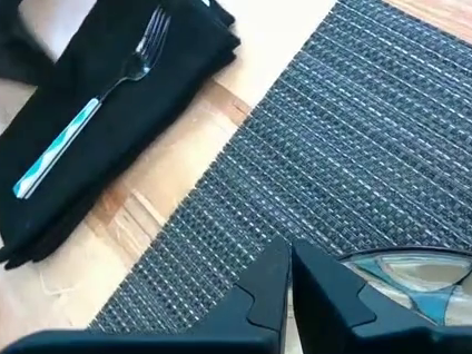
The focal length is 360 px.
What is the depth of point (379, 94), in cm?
20.1
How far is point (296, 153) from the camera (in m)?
0.212
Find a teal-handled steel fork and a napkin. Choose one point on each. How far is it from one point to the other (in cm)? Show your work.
Teal-handled steel fork: pixel (144, 58), depth ≈ 26.0 cm
Napkin: pixel (37, 219), depth ≈ 27.1 cm
Difference across the image ≈ 14.4 cm
Depth difference = 27.1 − 26.0 = 1.1 cm
Total distance = √(difference across the image² + depth difference²) = √(14.4² + 1.1²) = 14.4 cm
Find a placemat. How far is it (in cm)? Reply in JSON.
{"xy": [405, 145], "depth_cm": 19.1}
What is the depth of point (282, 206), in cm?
20.9
